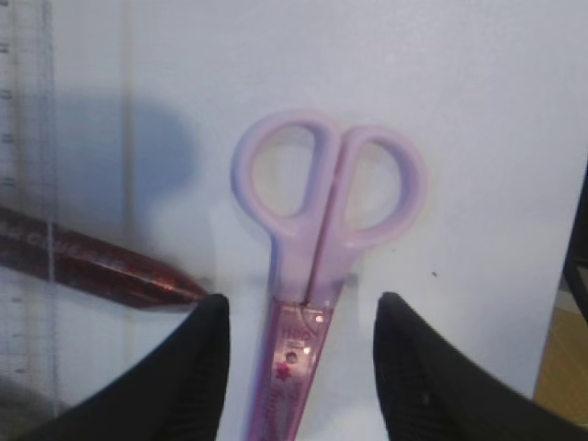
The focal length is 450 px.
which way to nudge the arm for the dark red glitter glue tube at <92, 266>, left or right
left

